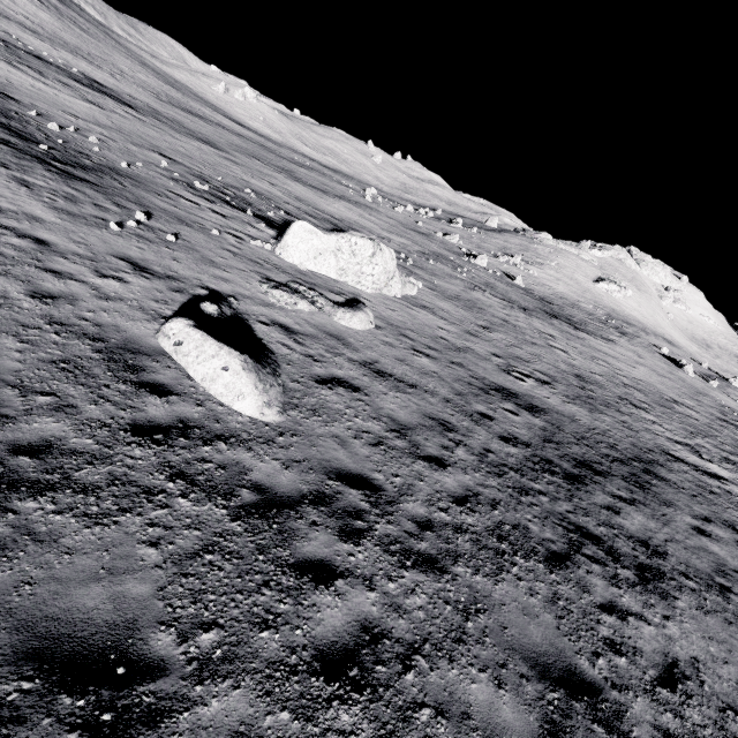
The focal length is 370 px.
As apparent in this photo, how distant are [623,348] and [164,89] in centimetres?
6614

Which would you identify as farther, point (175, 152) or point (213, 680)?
point (175, 152)

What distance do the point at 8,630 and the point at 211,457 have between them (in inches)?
109

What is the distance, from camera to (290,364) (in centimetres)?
903

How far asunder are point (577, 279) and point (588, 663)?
281 feet

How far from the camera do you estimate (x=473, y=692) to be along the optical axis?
14.5ft

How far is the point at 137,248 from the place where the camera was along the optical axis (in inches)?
412

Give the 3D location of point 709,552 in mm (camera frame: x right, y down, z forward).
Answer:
(9848, 5315, 10664)

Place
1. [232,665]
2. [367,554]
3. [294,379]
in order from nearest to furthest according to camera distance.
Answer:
[232,665]
[367,554]
[294,379]

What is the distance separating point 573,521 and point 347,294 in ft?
37.0

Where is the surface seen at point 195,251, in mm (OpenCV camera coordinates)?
(-5680, -3831, 12078)

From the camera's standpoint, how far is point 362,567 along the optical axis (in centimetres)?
523

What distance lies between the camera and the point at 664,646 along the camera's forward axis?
6.60 meters

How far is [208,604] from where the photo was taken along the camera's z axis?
4.02m

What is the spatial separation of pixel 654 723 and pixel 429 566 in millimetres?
3652

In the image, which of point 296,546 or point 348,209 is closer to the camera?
point 296,546

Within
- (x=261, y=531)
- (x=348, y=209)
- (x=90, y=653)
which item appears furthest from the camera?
(x=348, y=209)

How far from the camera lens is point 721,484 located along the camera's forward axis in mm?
16469

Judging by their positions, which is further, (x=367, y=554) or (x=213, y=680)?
(x=367, y=554)

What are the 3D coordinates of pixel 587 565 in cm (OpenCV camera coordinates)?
(449, 404, 758)

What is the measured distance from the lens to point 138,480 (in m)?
4.90

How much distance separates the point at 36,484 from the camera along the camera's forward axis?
4.30 meters

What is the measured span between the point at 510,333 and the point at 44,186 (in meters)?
23.1
